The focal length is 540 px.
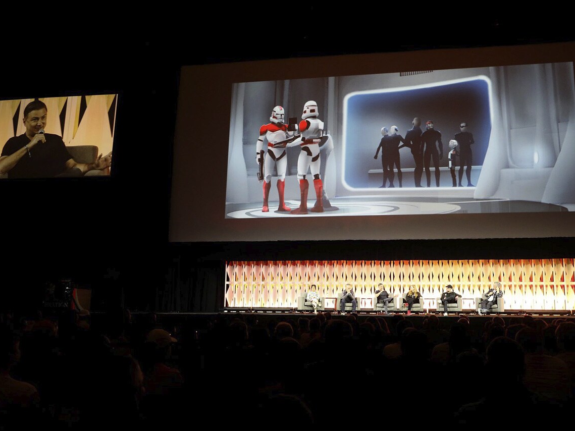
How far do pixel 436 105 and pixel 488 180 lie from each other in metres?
1.74

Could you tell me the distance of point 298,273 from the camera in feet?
39.2

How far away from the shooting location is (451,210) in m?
9.95

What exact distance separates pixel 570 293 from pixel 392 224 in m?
4.00

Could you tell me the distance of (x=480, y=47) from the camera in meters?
10.3

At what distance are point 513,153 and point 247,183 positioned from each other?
501 cm

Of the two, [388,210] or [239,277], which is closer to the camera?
[388,210]

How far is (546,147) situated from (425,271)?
3434 mm

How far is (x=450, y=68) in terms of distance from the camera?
34.3 feet

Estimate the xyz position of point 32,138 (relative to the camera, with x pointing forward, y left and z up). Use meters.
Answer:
(11.68, 5.49, 1.67)

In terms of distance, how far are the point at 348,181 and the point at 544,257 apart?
3966 mm

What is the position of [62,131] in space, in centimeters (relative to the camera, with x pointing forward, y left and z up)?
(1162, 481, 180)

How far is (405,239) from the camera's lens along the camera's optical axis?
1018 centimetres

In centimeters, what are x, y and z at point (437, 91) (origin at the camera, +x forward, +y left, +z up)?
(1042, -287, 237)

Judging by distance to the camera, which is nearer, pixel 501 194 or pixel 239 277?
pixel 501 194

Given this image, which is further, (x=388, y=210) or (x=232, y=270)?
(x=232, y=270)

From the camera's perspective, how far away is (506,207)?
32.1 ft

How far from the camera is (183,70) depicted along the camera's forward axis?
457 inches

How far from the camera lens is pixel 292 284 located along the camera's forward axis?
39.1ft

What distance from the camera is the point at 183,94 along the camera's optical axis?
11520 mm

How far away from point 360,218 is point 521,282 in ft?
12.2
